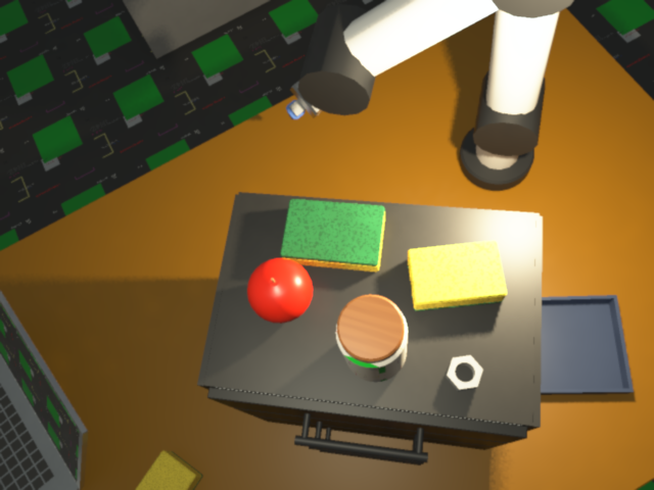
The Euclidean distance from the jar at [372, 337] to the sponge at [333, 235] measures 17.1 cm.
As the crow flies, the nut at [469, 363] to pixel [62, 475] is 71.7 cm.
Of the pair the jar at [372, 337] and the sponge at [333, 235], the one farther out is the sponge.
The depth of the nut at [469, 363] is 62.0 cm.
